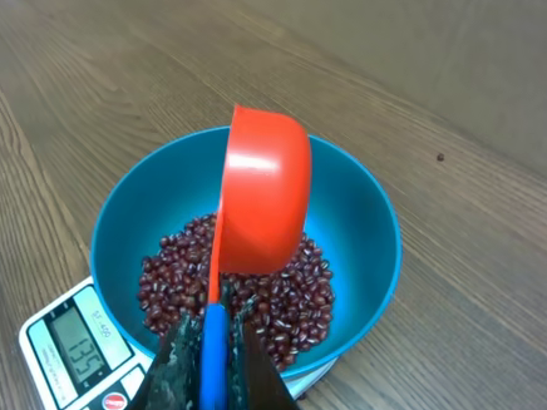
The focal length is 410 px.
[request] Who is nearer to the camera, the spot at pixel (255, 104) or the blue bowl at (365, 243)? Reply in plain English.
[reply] Between the spot at pixel (255, 104) and the blue bowl at (365, 243), the one more in the foreground is the blue bowl at (365, 243).
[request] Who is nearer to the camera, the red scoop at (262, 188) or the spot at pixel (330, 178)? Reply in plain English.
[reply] Between the red scoop at (262, 188) and the spot at pixel (330, 178), the one more in the foreground is the red scoop at (262, 188).
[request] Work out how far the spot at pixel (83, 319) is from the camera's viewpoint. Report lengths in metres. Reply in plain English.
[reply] The distance between the lens and the spot at pixel (83, 319) is 0.275 m.
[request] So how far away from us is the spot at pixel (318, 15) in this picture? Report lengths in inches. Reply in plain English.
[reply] Relative to the camera, the spot at pixel (318, 15) sits at a depth of 20.7 in.
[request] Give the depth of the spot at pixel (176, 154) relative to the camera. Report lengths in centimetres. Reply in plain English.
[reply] The camera is separated from the spot at pixel (176, 154) by 27.2 cm.
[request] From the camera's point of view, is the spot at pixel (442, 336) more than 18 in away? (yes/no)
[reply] no
